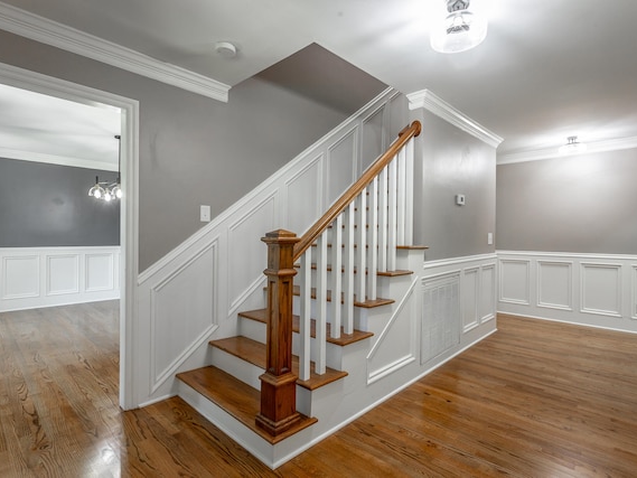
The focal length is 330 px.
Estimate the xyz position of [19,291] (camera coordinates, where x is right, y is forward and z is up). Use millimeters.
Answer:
(-4505, 5150, -794)

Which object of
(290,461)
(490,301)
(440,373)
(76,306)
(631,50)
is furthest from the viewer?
(76,306)

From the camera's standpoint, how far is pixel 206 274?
252 cm

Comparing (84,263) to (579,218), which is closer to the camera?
(579,218)

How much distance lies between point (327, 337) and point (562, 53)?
2328mm

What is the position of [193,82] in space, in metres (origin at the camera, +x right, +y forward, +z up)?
(-0.89, 2.41, 1.12)

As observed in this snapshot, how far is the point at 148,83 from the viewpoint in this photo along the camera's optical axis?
224 centimetres

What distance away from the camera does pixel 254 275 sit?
9.30 feet

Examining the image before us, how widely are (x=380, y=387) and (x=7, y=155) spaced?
6.18 m

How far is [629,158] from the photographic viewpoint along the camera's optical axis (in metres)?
3.90

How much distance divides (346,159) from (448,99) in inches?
47.0

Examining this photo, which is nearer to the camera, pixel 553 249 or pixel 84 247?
pixel 553 249

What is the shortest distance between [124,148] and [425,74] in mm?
2120

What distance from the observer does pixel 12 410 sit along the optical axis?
221 cm

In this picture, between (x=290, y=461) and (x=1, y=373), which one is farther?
(x=1, y=373)

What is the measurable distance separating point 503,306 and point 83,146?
6.54m

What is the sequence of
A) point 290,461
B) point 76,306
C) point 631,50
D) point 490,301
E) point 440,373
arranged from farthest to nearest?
point 76,306, point 490,301, point 440,373, point 631,50, point 290,461

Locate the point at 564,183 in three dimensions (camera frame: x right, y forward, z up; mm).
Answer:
(3295, 4359, 748)

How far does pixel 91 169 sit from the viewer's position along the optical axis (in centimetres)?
584

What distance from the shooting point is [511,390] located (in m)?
2.48

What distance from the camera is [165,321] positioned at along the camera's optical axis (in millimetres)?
2332

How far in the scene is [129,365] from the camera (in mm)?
2180

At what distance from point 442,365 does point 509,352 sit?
87cm
